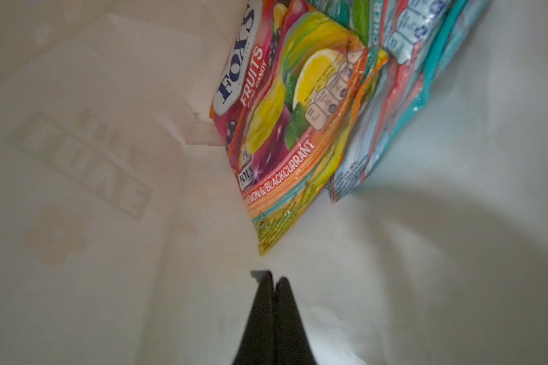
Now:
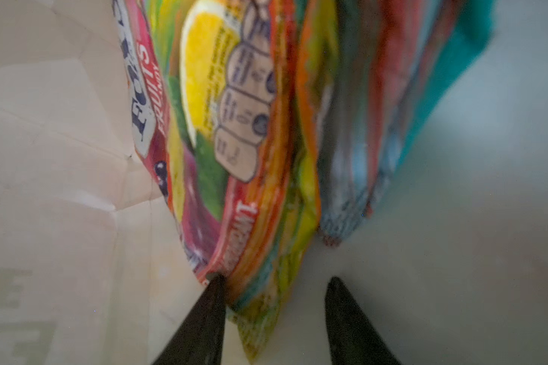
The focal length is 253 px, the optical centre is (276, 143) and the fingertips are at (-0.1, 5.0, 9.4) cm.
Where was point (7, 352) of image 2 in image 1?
[133, 191]
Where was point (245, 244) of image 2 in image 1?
[298, 165]
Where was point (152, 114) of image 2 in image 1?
[240, 89]
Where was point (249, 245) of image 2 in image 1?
[299, 167]
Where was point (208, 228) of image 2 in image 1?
[278, 154]
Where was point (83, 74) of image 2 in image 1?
[198, 48]
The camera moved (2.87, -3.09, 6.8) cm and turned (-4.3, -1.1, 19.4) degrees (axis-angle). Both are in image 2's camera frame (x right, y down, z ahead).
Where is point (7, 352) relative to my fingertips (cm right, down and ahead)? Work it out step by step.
Same point in image 1: (133, 191)
Lens distortion: small
Corrected for the turn = (133, 191) rotated by (4.3, 1.1, -19.4) degrees = (162, 214)
Shift in x = 162 - 7 = 155 px
Pixels from centre = 162 - 276 = -114 px
Depth = (focal length * move right - pixels from centre * move ahead) / shift = (253 * 2.87 - (-114) * 6.8) / 155 = (726.11 - (-775.2)) / 155 = 1501.31 / 155 = 9.7 cm
Right of the camera: about -10.3 cm
Down from the camera: about 7.5 cm
From the fingertips = (right, down, depth) - fingertips = (-10.3, 7.5, 9.7) - (-0.1, 5.0, 9.4) = (-10.2, 2.5, 0.3) cm
Between the fingers? no
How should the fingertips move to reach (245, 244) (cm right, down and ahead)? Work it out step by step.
Same point in image 1: (298, 165)
Lens distortion: small
Corrected for the turn = (298, 165) rotated by (4.3, 1.1, -19.4) degrees = (306, 137)
Shift in y = 137 - 244 = -107 px
Pixels from centre = 137 - 143 = -6 px
Depth = (focal length * move down - pixels from centre * move ahead) / shift = (253 * (-3.09) - (-6) * 6.8) / (-107) = (-781.77 - (-40.8)) / (-107) = -740.97 / (-107) = 6.9 cm
Right of the camera: about -0.8 cm
Down from the camera: about 2.6 cm
From the fingertips = (right, down, depth) - fingertips = (-0.8, 2.6, 6.9) - (-0.1, 5.0, 9.4) = (-0.7, -2.4, -2.5) cm
Between the fingers? no
